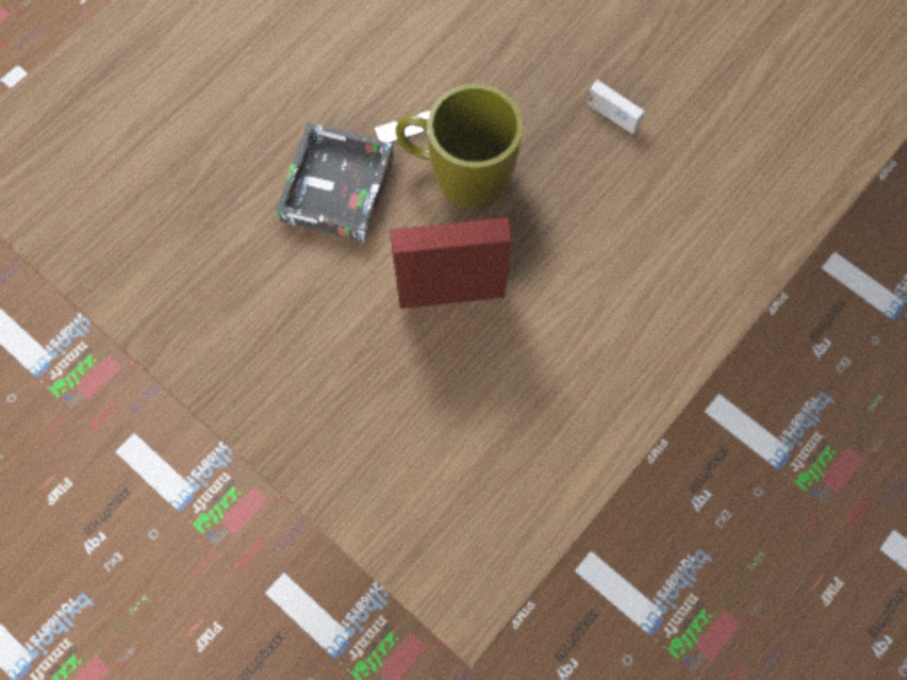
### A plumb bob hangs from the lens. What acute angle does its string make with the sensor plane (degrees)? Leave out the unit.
71

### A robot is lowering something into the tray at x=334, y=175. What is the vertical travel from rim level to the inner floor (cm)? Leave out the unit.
1.7

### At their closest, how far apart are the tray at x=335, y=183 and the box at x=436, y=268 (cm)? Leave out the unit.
5.3

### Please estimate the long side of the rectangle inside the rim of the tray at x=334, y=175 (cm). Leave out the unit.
8.0

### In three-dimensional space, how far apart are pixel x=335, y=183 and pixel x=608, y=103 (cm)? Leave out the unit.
25.9

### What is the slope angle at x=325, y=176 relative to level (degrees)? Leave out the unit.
0

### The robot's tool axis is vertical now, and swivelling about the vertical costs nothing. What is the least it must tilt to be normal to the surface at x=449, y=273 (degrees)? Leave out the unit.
90

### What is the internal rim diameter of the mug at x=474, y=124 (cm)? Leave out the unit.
7.1

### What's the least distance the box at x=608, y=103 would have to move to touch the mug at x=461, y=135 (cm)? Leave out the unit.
9.4

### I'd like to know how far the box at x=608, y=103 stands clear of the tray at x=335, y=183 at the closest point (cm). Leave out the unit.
18.8

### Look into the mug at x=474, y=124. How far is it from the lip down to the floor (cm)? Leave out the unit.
8.1

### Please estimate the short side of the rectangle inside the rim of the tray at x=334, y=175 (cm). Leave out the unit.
7.0

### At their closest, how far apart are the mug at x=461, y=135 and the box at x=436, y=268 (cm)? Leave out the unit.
6.2

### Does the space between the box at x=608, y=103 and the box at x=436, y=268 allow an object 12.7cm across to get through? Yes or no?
yes

